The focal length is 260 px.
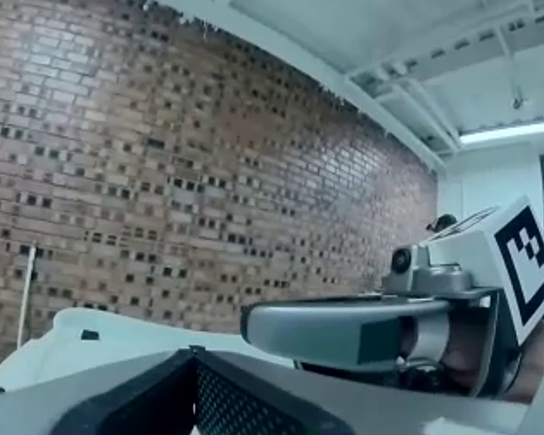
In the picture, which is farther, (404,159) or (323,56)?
(404,159)

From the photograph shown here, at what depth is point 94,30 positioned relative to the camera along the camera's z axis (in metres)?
1.01

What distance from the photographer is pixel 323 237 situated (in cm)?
202.6

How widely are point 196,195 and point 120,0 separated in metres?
1.27

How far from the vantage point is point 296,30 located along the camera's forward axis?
6.517 feet

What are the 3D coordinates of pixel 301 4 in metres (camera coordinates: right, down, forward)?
(0.318, -1.595, 1.728)

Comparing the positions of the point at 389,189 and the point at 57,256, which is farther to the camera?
the point at 389,189

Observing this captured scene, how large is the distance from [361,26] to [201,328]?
8.166 feet

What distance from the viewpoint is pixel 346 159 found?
7.308 feet

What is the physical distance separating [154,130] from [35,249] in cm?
86.1

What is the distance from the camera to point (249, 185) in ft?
5.28

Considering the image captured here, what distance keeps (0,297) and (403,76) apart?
3.08m

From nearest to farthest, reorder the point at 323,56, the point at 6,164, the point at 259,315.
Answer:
the point at 259,315
the point at 6,164
the point at 323,56

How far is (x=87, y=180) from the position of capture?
3.349 ft

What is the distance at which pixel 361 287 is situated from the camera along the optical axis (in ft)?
7.73

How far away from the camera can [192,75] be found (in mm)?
1380

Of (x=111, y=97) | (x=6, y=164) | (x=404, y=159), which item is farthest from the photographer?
(x=404, y=159)

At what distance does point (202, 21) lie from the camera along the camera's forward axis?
1428 mm

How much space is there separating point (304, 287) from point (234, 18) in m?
1.95

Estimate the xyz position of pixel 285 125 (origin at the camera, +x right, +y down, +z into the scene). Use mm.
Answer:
(112, -640, 1812)

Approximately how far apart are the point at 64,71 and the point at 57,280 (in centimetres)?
107.1

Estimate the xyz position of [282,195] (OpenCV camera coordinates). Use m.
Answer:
(0.071, -0.143, 1.771)

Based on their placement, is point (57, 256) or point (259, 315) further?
point (57, 256)
